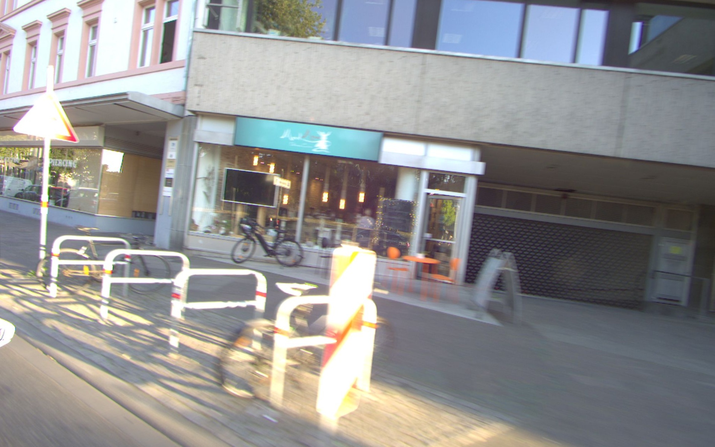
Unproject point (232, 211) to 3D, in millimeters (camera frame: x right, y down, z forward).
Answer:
(-3714, -626, 10800)

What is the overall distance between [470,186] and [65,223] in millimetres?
14265

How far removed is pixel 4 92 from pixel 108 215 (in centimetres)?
1199

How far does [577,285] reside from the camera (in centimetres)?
1780

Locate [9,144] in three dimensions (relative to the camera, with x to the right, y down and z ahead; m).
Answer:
(-15.37, -3.76, 16.18)

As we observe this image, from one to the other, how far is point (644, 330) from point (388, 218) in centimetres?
562

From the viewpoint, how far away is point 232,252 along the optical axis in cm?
972

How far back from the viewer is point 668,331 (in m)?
7.03

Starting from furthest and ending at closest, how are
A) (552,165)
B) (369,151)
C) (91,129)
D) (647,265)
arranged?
(647,265) → (91,129) → (552,165) → (369,151)

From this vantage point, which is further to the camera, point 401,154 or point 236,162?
point 236,162

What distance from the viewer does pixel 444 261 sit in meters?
10.9

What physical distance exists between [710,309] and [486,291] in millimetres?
9888

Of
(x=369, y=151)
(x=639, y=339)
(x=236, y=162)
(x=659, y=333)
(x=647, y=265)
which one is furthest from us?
(x=647, y=265)

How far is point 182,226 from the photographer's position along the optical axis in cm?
1004

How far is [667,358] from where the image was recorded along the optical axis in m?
5.21

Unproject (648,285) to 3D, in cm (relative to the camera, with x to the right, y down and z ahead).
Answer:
(905, 157, 1150)

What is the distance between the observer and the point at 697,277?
11296mm

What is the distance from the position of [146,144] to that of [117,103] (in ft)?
13.9

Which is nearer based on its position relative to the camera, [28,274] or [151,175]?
[28,274]

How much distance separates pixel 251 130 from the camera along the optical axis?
30.5ft

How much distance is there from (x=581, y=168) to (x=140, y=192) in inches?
562

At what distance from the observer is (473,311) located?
22.2ft

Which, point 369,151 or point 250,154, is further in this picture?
point 250,154
